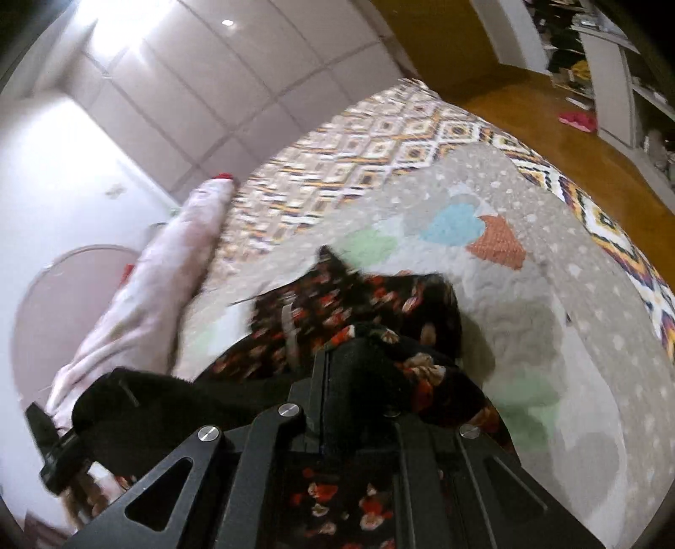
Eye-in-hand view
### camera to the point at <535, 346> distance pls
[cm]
19.1 cm

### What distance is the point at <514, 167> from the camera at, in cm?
31.3 cm

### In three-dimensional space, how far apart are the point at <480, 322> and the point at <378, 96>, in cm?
106.3 cm

